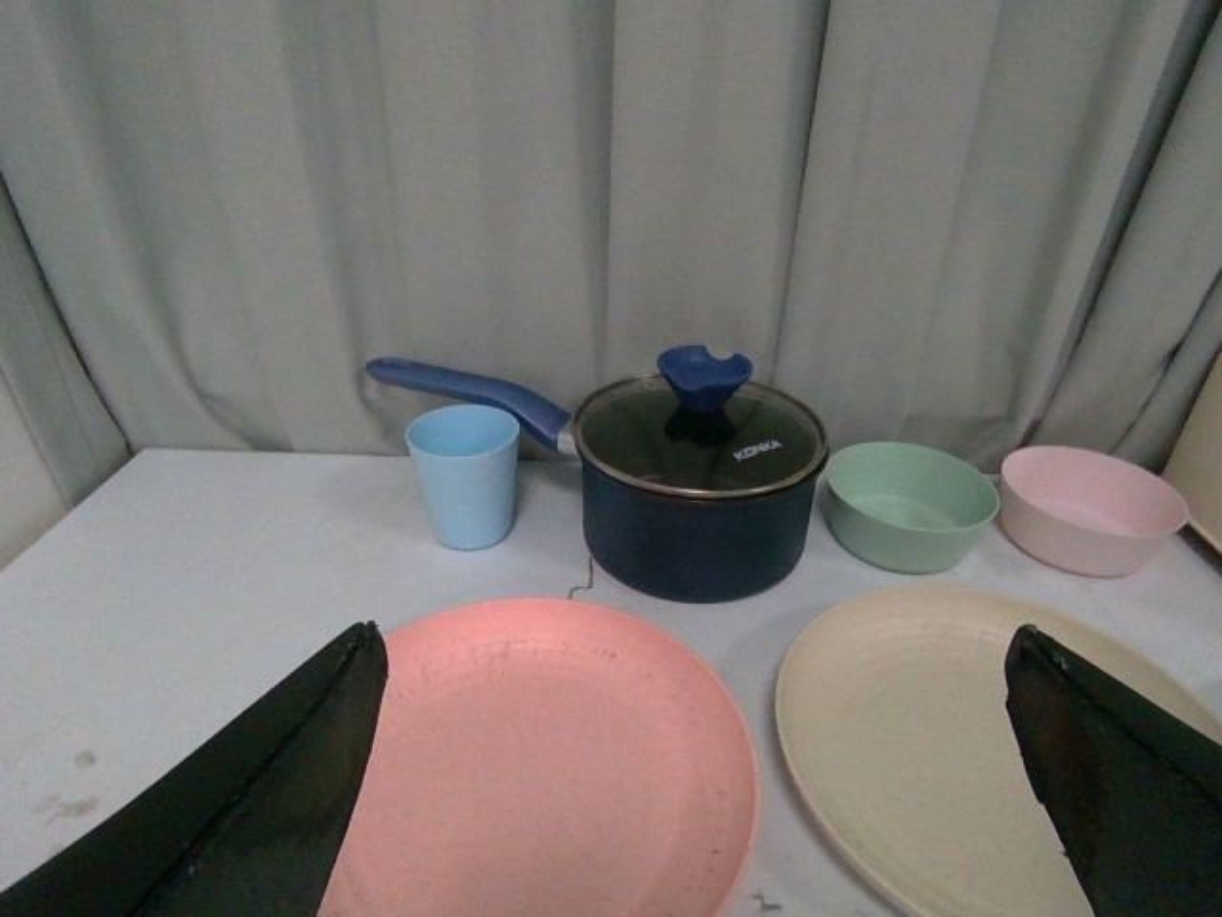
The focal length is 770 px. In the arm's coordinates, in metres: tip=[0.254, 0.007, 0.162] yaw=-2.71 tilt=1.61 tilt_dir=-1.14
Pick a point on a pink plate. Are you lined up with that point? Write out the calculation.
Pink plate: at (545, 763)
Where the gripper would land if lowered vertically: below the image
Error right in the image ≈ -0.032 m
Error up in the image ≈ 0.194 m
Image right, in the arm's axes = (cos(yaw), sin(yaw)) = (cos(-2.71), sin(-2.71)) = (-0.908, -0.418)
Image up, in the arm's axes = (-sin(yaw), cos(yaw)) = (0.418, -0.908)
Move = error right × image right + error up × image up = -0.032 × (-0.908, -0.418) + 0.194 × (0.418, -0.908) = (0.110, -0.163) m
Goal = tip + move = (0.254, 0.007) + (0.110, -0.163) = (0.364, -0.156) m
Distance to move = √(0.110² + (-0.163)²) = 0.197 m
Lined up (within 0.02 m)? 0.197 ≥ 0.02, so no
